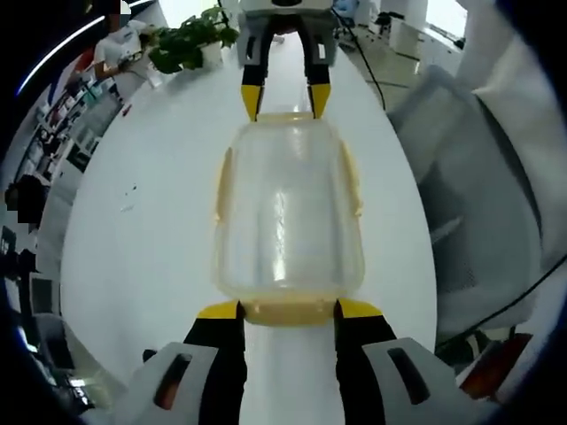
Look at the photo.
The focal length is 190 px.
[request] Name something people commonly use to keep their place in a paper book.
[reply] A bookmark
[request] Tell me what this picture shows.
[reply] Gripper fingers with yellow tips surround a translucent plastic container above a white table, with a leafy green plant and a cluttered room in the background.
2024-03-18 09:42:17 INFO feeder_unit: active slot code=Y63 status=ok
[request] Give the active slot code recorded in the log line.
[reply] The active slot code is Y63.
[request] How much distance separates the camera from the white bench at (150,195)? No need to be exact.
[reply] 32 cm
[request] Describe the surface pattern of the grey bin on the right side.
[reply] Perforated with small holes
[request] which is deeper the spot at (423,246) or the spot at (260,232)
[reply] The spot at (423,246)
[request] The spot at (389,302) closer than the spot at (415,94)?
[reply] Yes
